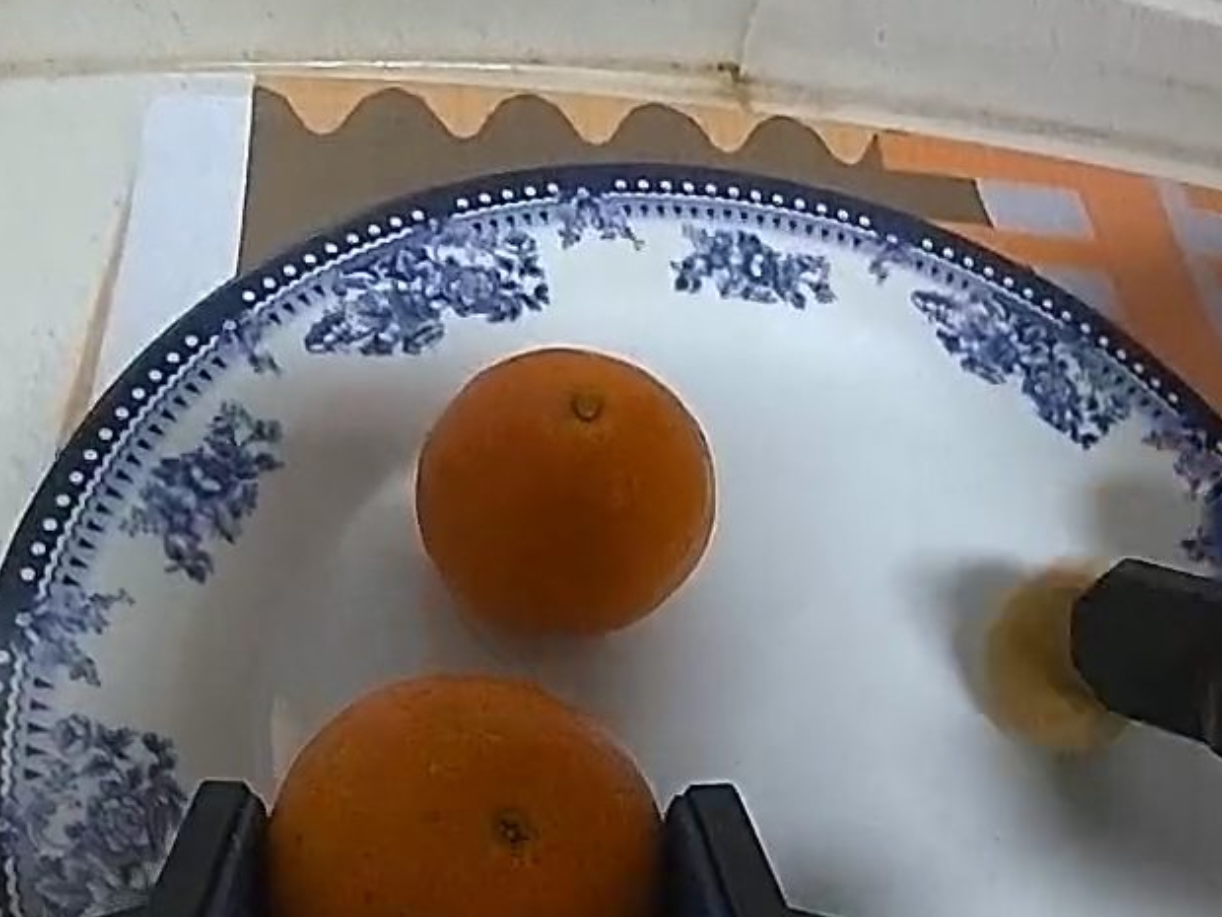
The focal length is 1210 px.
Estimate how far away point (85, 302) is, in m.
0.206
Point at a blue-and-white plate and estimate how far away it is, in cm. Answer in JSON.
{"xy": [166, 472], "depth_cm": 17.0}
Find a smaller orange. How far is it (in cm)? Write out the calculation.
Position in the image: (564, 492)
Endpoints: (414, 493), (716, 493)
Apparent span = 716 - 414 = 302 px
True span ≈ 3.9 cm
Depth = focal length * true span / apparent span = 1210 * 3.9 / 302 = 15.6 cm
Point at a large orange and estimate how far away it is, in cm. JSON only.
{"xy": [466, 876], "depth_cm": 9.9}
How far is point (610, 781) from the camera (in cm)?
11.0
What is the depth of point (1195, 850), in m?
0.151
